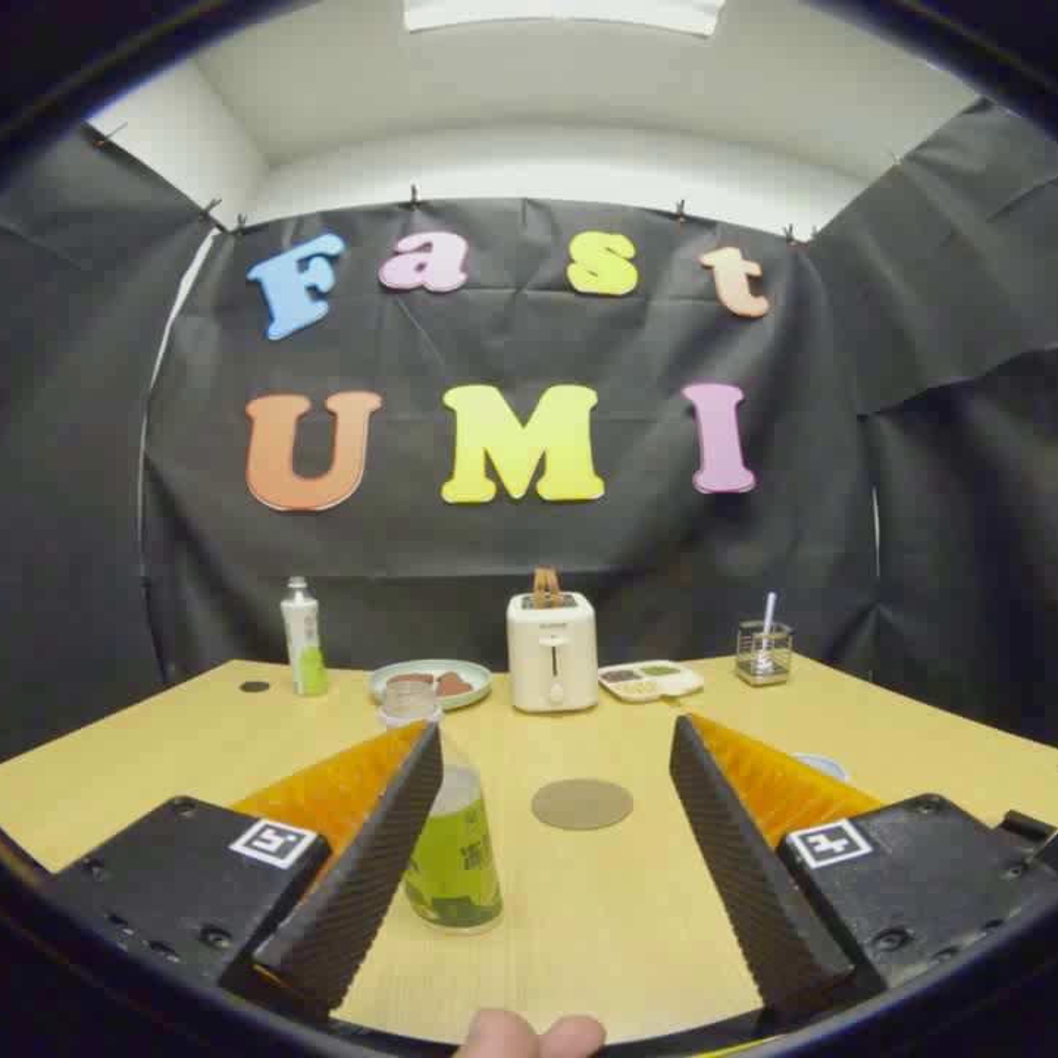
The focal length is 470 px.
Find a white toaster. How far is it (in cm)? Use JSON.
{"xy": [551, 651], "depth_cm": 63.5}
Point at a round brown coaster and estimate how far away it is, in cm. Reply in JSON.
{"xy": [581, 804], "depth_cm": 38.0}
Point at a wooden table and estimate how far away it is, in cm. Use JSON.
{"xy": [933, 742], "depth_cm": 38.5}
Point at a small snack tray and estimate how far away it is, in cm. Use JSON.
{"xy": [650, 679], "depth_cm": 72.8}
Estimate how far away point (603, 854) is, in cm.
29.5
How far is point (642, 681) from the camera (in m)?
0.721
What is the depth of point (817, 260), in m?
1.090
